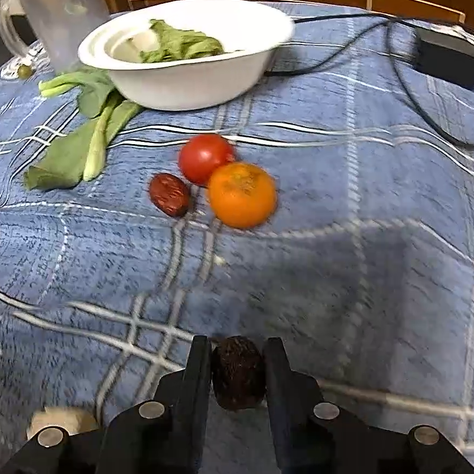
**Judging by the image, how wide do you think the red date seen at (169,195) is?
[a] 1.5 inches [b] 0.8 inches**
b

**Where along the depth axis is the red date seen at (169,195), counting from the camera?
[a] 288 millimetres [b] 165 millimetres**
b

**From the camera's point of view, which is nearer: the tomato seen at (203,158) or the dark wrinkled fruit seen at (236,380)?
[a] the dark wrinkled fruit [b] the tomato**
a

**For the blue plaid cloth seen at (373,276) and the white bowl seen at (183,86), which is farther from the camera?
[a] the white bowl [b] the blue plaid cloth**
a

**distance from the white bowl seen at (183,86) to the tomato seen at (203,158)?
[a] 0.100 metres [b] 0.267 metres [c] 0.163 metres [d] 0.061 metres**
d

